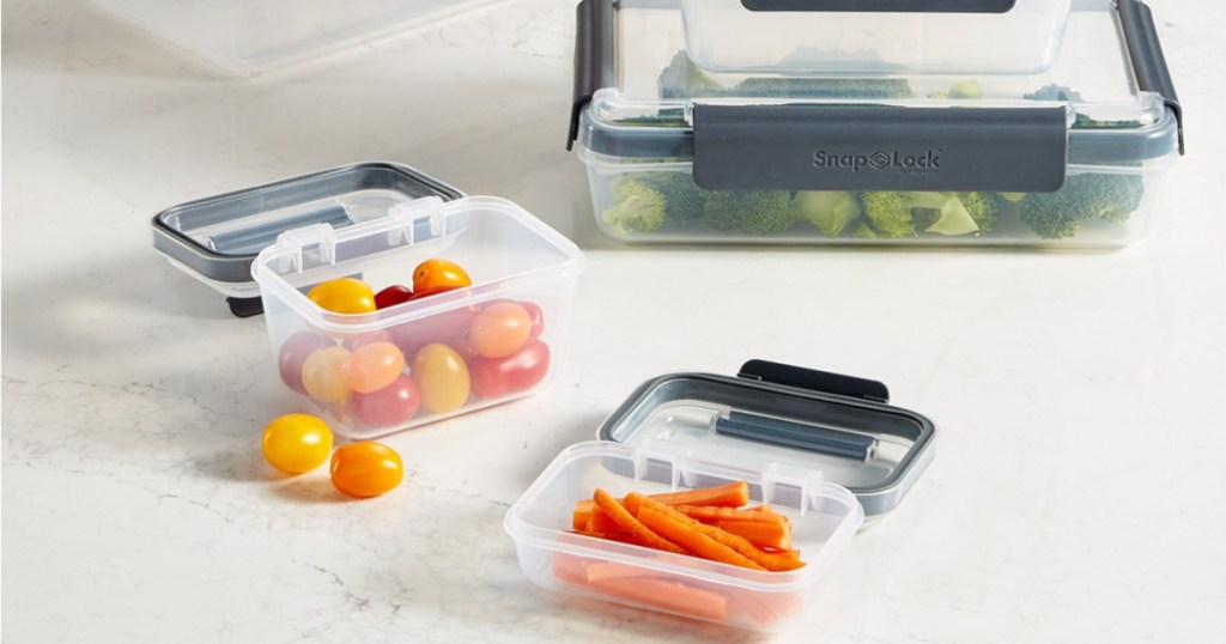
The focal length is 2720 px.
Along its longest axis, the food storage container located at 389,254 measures 17cm.
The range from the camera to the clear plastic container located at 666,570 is 96cm.
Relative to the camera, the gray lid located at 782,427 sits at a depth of 107cm.
